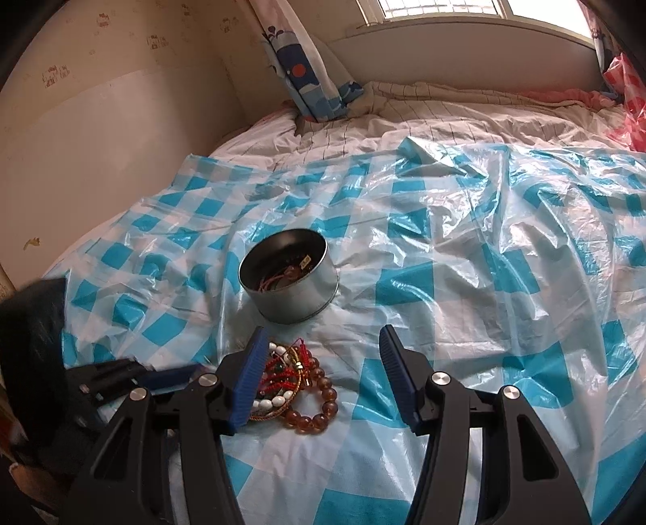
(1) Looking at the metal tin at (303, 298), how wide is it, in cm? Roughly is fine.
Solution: 9 cm
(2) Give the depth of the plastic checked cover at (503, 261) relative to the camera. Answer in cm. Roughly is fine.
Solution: 19 cm
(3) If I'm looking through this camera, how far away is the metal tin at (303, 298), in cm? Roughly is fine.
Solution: 23 cm
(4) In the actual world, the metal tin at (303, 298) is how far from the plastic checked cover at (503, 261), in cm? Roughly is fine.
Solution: 20 cm
